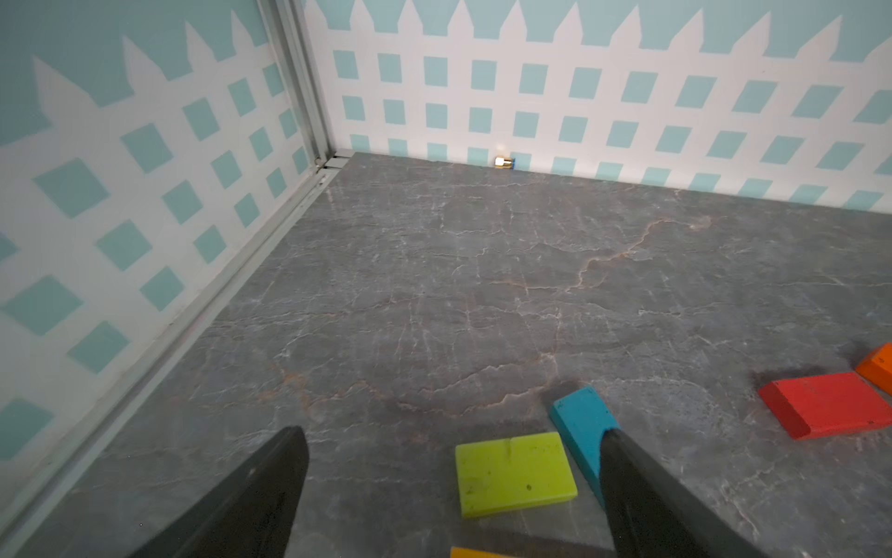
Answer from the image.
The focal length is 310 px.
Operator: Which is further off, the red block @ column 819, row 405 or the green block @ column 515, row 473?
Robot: the red block
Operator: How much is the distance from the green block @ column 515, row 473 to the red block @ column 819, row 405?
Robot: around 7.7 inches
